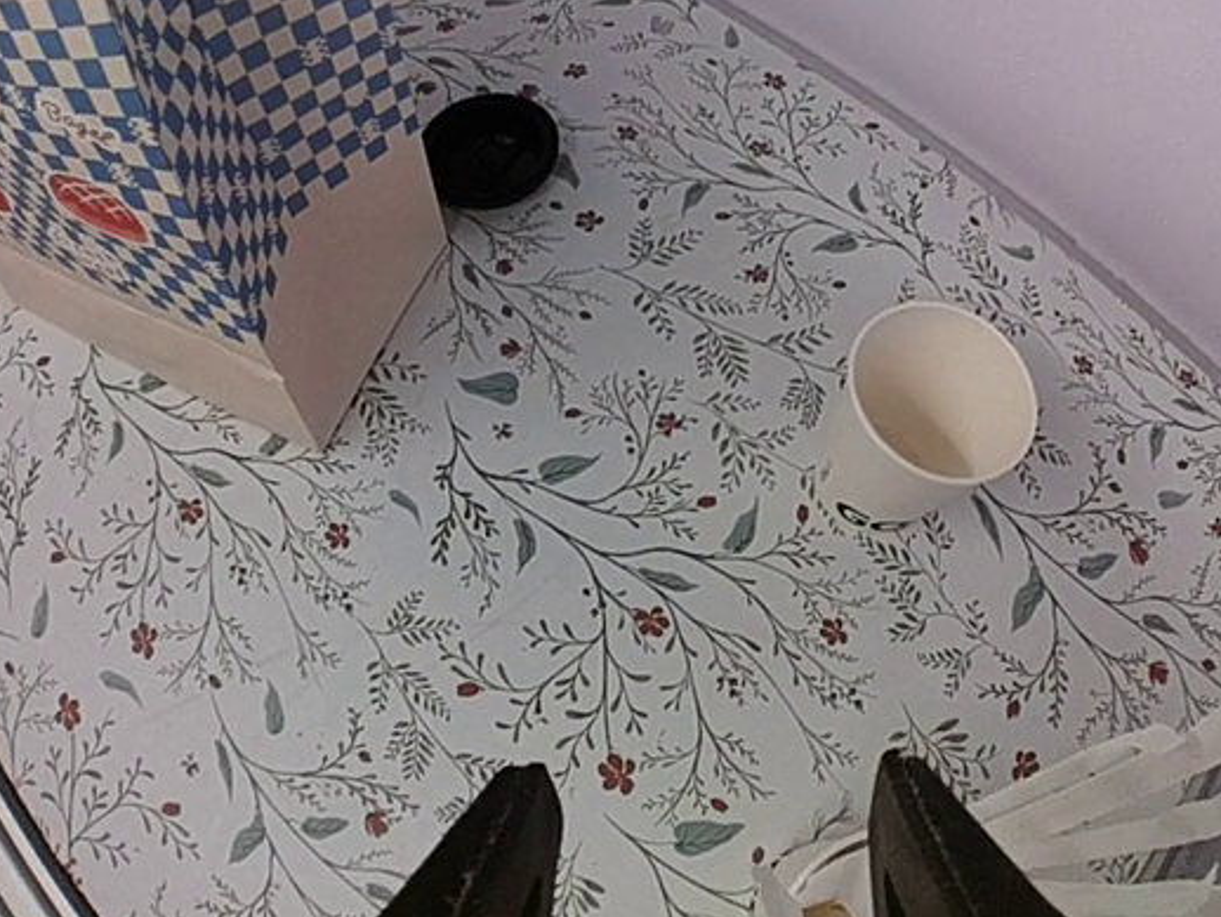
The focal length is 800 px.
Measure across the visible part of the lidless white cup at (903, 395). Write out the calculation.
Actual size ≈ 8.4 cm
Endpoints: (866, 323), (956, 497)
Size in the image = √((956 - 866)² + (497 - 323)²) = 196 px
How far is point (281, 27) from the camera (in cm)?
26.2
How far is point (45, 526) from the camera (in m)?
0.34
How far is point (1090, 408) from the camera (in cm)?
46.8
